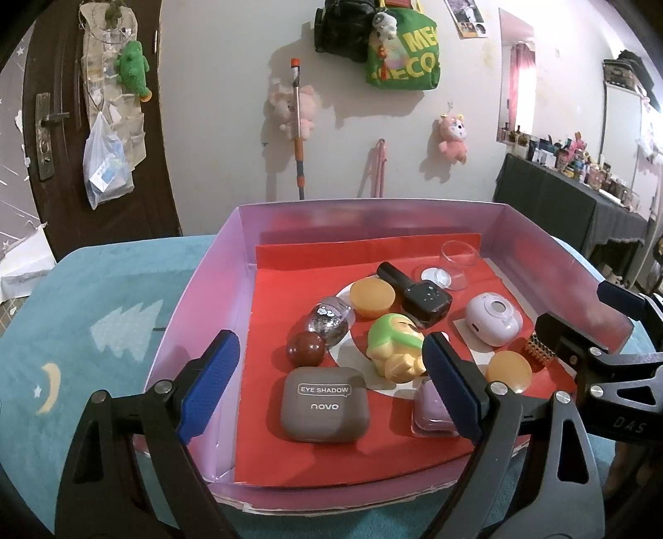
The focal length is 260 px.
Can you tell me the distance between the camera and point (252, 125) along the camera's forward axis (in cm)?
100.0

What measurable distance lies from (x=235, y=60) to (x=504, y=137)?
1451mm

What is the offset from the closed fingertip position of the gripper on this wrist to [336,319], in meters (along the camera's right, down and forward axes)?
(0.005, 0.003, 0.042)

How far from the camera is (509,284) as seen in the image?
23.7cm

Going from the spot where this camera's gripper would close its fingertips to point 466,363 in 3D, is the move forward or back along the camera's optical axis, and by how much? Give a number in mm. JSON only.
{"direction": "back", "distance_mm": 51}

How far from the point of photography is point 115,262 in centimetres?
27.5

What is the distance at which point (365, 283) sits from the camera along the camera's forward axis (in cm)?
21.4

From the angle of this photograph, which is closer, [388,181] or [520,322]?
[520,322]

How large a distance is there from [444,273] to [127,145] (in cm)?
108.4

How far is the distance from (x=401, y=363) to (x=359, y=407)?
0.116ft

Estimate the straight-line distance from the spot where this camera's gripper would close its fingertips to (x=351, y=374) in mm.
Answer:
35

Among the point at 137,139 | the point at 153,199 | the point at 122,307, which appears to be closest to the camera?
the point at 122,307

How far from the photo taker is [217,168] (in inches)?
43.25

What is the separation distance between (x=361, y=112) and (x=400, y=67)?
295 mm

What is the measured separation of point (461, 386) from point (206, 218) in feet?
4.569

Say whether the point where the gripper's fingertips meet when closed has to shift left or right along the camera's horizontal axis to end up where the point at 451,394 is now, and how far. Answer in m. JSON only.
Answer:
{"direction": "right", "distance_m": 0.044}

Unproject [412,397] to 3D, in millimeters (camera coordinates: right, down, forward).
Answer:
(54, 86, 144)

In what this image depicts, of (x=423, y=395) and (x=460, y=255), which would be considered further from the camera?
(x=460, y=255)

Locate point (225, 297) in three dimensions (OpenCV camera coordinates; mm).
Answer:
(-79, 25, 184)

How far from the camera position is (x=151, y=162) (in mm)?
900

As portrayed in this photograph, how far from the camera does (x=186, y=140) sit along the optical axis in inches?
39.01

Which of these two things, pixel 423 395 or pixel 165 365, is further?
pixel 423 395

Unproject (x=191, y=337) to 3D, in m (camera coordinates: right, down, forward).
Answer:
(-0.077, 0.041, 0.125)

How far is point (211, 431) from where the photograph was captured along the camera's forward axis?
0.367ft

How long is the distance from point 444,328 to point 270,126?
3.676 ft

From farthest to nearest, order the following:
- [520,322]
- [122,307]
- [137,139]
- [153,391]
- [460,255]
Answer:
[137,139] → [460,255] → [122,307] → [520,322] → [153,391]

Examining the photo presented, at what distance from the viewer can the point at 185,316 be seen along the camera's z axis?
0.402ft
